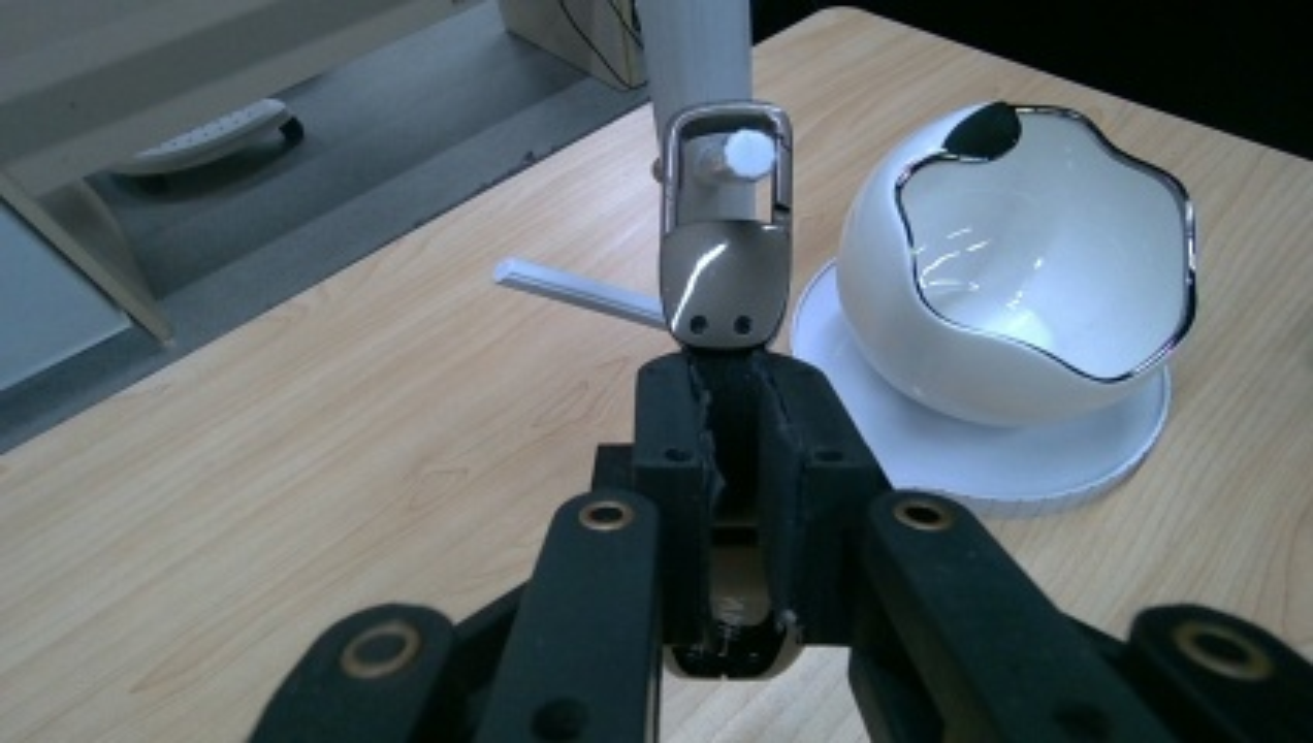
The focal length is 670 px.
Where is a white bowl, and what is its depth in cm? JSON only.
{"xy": [1020, 246], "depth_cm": 31.2}
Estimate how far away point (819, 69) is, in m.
0.513
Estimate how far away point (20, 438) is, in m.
1.157
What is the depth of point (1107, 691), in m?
0.049
